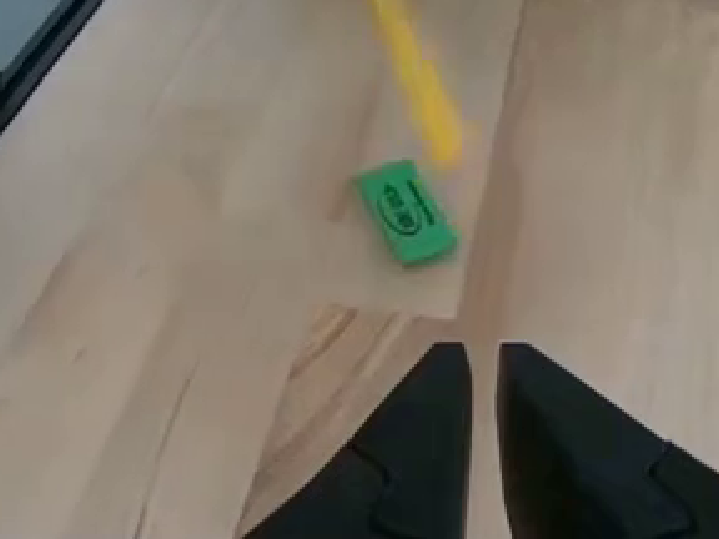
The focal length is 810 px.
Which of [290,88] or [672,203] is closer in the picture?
[672,203]

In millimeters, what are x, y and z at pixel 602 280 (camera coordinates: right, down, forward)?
(77, 3, 251)

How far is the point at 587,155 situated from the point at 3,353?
20.7 cm

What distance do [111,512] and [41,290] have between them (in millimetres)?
89

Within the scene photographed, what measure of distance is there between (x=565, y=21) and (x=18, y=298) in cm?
24.0

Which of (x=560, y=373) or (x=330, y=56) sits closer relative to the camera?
(x=560, y=373)

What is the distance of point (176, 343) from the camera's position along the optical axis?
0.847ft

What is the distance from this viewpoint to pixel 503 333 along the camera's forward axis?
244 mm

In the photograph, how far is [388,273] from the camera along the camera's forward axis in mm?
264

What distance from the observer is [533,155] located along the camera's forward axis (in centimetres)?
29.0

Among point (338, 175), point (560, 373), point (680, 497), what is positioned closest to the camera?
point (680, 497)

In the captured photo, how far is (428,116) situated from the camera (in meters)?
0.310

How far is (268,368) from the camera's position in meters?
0.248

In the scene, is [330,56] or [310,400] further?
[330,56]

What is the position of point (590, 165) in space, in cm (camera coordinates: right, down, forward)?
(8.3, -3.7, 28.2)

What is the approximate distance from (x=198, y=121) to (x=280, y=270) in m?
0.088

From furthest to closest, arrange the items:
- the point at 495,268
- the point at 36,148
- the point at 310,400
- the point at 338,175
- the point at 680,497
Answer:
the point at 36,148 → the point at 338,175 → the point at 495,268 → the point at 310,400 → the point at 680,497

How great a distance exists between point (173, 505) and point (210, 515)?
1.1 cm

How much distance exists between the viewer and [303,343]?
25.2 cm

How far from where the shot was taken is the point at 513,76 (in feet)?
1.046

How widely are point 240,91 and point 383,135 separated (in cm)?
6.8

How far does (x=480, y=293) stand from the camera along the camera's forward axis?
0.255 meters

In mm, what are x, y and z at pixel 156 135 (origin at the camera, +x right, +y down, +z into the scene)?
(-79, -53, 322)
